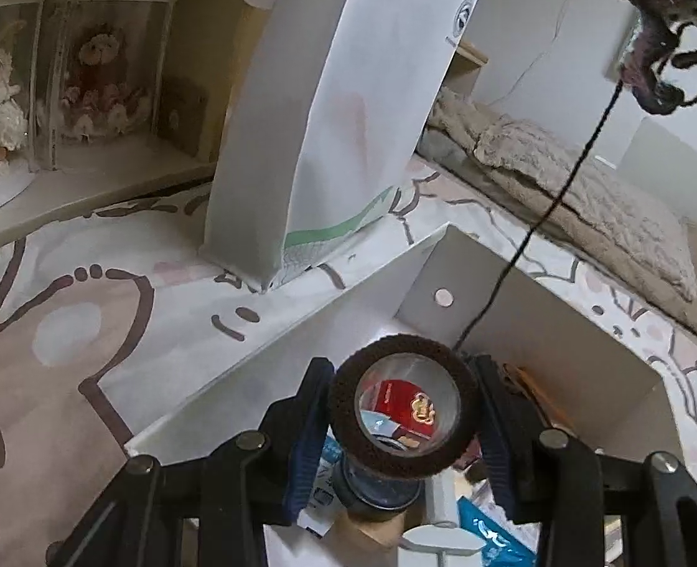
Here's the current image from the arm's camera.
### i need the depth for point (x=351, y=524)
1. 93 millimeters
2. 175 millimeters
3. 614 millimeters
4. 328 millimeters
2.

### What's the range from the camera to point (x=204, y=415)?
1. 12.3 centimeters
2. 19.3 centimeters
1.

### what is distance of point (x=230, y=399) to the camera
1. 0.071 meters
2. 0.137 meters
2.

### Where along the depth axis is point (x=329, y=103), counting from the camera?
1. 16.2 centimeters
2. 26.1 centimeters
2.

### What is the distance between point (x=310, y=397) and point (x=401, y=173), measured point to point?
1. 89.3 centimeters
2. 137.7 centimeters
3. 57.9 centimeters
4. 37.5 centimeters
4.

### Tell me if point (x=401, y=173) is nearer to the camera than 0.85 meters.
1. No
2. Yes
2.

